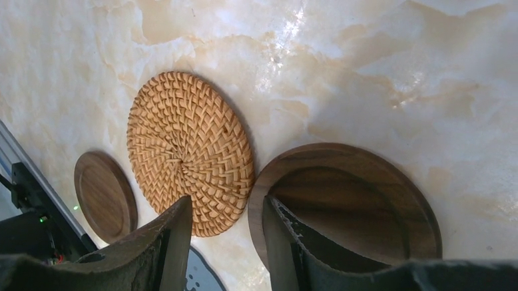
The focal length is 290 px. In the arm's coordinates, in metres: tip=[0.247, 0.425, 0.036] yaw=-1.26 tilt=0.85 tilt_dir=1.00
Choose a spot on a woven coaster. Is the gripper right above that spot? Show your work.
Woven coaster: pixel (189, 151)
Where the gripper would land: (244, 193)
Error right in the picture ~ -0.041 m
Error up in the picture ~ 0.019 m
Picture right, in the arm's axes = (cos(yaw), sin(yaw)) = (cos(-1.26), sin(-1.26)) = (0.306, -0.952)
Picture up, in the arm's axes = (-sin(yaw), cos(yaw)) = (0.952, 0.306)
Move = error right * picture right + error up * picture up = -0.041 * (0.306, -0.952) + 0.019 * (0.952, 0.306) = (0.006, 0.045) m
New position = tip + move = (0.247, 0.425) + (0.006, 0.045) = (0.253, 0.470) m
Distance to move = sqrt(0.006**2 + 0.045**2) = 0.045 m
Lined up (within 0.02 m)? 0.045 >= 0.02, so no
